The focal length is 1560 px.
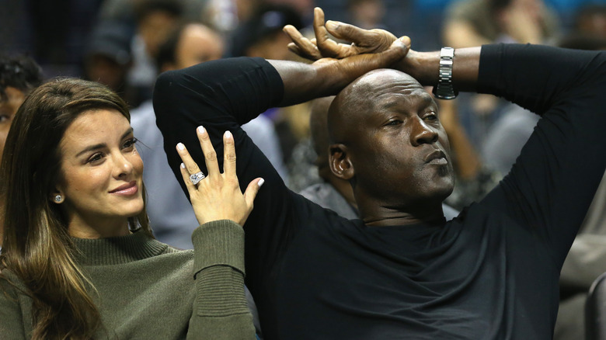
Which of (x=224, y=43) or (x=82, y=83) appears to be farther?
(x=224, y=43)

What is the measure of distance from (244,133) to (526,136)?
3.95 meters

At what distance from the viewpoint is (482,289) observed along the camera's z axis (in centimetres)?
425

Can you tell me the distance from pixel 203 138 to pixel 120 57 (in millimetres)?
5426

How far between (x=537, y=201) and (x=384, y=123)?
500mm

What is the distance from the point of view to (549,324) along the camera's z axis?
4.23 m

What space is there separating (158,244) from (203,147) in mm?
569

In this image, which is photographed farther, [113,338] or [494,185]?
[494,185]

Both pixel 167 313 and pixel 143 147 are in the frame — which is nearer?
pixel 167 313

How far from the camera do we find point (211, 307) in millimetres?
3861

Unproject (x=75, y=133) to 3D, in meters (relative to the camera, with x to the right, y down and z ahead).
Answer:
(-0.62, -0.10, 4.27)

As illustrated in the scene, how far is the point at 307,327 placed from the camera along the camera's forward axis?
13.7ft

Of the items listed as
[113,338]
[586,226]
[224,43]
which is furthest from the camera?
[224,43]

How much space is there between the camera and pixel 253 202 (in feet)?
14.1

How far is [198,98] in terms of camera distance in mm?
4285

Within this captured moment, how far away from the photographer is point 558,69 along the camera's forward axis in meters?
4.67

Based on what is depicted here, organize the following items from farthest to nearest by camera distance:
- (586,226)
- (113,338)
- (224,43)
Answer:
1. (224,43)
2. (586,226)
3. (113,338)

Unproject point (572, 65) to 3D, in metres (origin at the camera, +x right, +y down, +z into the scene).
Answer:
(0.81, -0.31, 4.66)

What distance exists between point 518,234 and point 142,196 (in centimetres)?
110

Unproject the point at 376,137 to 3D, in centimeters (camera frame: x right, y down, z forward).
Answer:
(21, -10, 452)

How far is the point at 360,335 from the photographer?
4078 mm

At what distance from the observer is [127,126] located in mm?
4437

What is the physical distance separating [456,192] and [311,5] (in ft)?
19.8
